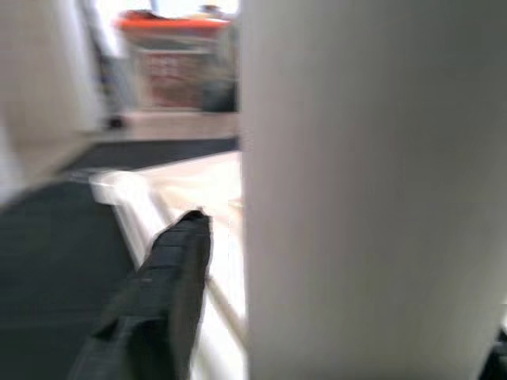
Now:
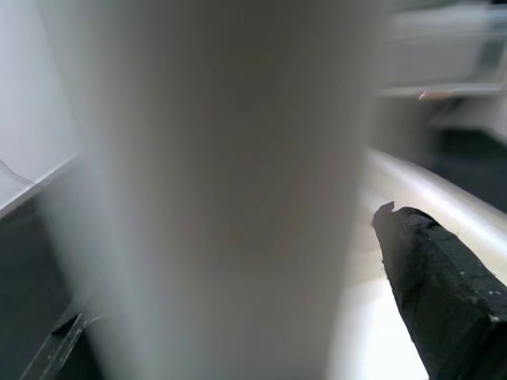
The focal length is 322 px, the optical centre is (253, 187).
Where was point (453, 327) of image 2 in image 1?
on the gripper
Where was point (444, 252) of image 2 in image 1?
on the gripper
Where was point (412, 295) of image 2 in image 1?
on the gripper
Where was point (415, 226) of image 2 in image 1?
on the gripper
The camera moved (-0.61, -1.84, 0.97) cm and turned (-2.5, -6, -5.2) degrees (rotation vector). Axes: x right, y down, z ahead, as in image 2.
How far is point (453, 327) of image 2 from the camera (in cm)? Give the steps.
In image 1: it moves with the camera, so can't triangulate
Estimated depth ≈ 6.3 cm
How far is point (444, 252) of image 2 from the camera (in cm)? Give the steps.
In image 1: it moves with the camera, so can't triangulate
Estimated depth ≈ 8.1 cm
